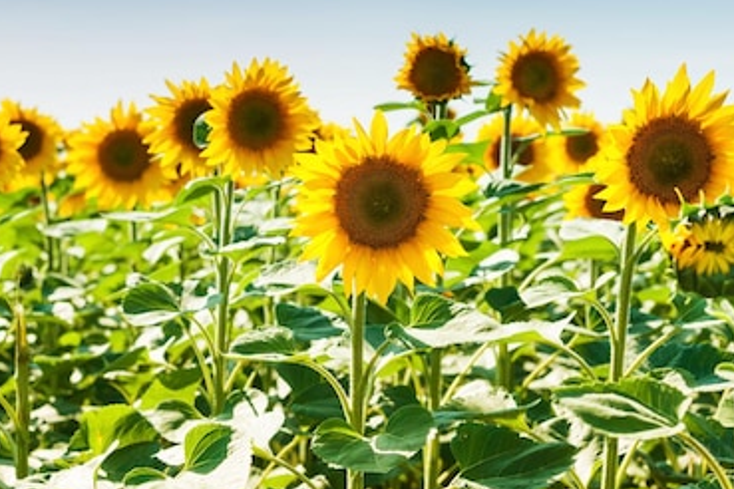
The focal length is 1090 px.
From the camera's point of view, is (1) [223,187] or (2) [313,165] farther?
(1) [223,187]

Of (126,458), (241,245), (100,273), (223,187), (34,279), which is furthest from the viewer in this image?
(100,273)

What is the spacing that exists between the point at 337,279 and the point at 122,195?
1972 millimetres

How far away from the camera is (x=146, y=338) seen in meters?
3.09

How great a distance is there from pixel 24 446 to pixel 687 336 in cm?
188

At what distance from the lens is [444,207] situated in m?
2.32

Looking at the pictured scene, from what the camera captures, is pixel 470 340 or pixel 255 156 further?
pixel 255 156

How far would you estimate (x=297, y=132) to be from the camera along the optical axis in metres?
3.22

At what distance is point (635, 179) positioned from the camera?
2.33 metres

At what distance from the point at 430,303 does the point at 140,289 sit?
745mm

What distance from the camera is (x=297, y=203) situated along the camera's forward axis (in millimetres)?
2298

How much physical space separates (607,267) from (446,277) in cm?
169

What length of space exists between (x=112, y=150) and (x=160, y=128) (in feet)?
3.33

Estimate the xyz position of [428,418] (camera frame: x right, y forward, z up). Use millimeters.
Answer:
(112, 2000, -319)

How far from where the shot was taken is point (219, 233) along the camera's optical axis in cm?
296

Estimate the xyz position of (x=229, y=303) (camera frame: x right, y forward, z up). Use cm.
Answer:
(-34, 266, -14)

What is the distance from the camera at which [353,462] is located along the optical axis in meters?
1.90

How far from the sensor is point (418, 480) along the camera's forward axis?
140 inches

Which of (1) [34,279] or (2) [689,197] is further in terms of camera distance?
(1) [34,279]

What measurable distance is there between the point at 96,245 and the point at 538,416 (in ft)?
8.44

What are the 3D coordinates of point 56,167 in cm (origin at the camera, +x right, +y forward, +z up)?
(-141, 493, 35)

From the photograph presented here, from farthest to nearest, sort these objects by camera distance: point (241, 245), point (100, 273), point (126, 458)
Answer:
point (100, 273) > point (241, 245) > point (126, 458)

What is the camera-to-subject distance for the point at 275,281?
2.44 meters
